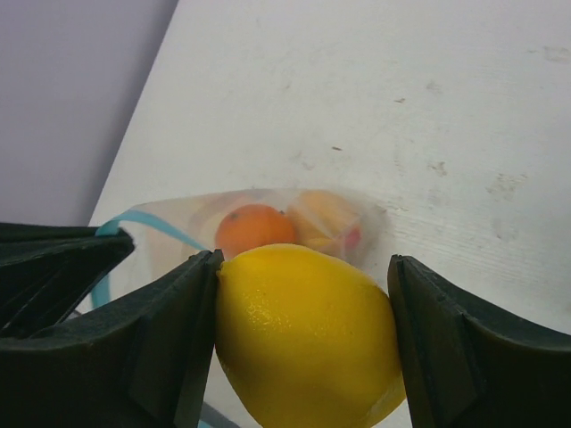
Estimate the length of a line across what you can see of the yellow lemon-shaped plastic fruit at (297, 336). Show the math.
True size ≈ 5.8 cm
Endpoints: (216, 336), (395, 336)
Size in the image = 395 − 216 = 179 px
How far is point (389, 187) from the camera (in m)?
0.432
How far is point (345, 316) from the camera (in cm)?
11.8
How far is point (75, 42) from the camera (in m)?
0.565
